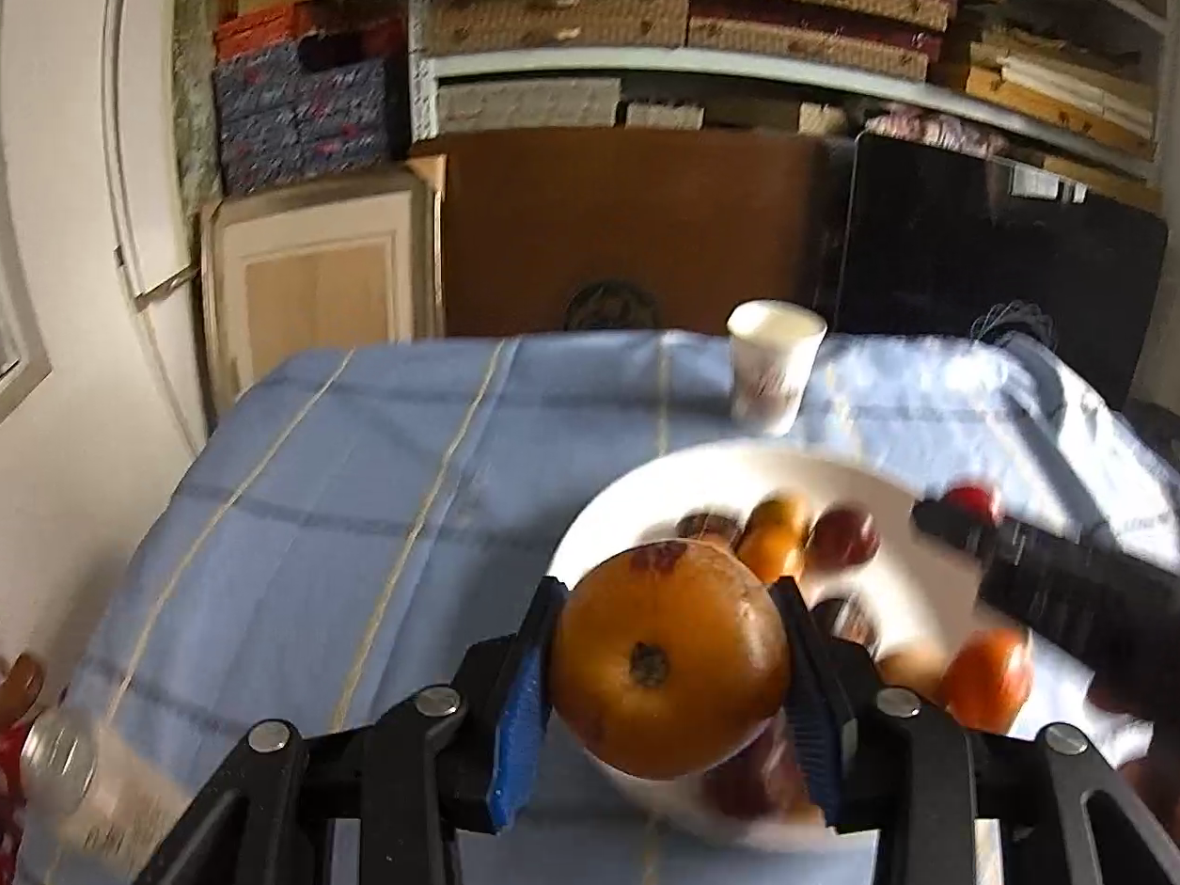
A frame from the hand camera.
Query: Give me a length estimate for the paper cup @ (776, 338). No need to be exact. Reply in plain English.
Result: 11 cm.
Query: Teleop here, how wide is the paper cup @ (776, 338) so I can set the jaws? No need to be exact. Reply in plain English.
Result: Best guess: 6 cm.
Query: Quick one: depth of the paper cup @ (776, 338)? No need to be exact. Reply in plain English.
Result: About 41 cm.
Query: Of the two, the orange fruit @ (984, 686) and the white plate @ (917, 584), which one is farther back? Reply in plain English.
Result: the white plate
Query: depth from camera for the large orange-brown fruit @ (671, 652)
No need to be exact. Reply in plain English.
Result: Depth: 9 cm.
